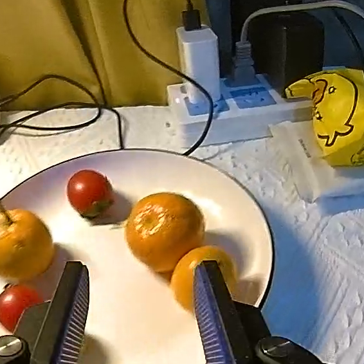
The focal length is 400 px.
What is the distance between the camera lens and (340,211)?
0.849 ft

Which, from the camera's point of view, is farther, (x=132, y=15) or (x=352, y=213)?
(x=132, y=15)

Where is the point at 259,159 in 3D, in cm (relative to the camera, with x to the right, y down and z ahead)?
(6.1, -1.8, 30.6)

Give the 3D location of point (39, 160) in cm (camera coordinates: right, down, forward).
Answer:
(-12.2, -1.8, 32.7)

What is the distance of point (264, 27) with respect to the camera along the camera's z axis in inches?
12.23

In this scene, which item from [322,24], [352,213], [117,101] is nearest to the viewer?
[352,213]

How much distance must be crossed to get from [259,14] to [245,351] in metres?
0.274

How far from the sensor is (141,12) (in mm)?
320

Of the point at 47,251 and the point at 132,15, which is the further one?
the point at 132,15

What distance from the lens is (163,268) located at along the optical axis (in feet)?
0.694

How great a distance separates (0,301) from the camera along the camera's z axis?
0.184 meters

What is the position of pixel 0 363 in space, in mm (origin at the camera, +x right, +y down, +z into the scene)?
(-36, 37, 68)

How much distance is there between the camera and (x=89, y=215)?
258 millimetres

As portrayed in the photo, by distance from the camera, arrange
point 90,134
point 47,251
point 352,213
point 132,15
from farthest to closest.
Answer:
point 90,134 > point 132,15 > point 352,213 > point 47,251

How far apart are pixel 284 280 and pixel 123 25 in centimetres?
25.2

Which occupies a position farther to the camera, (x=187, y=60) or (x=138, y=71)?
(x=138, y=71)

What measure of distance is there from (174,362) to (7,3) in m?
0.326

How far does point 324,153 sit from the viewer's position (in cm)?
26.4

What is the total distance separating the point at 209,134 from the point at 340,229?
13.1cm

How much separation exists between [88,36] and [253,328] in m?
0.330

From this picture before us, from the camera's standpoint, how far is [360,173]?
10.09 inches

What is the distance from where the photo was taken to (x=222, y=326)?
0.291 feet

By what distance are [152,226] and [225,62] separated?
205 millimetres
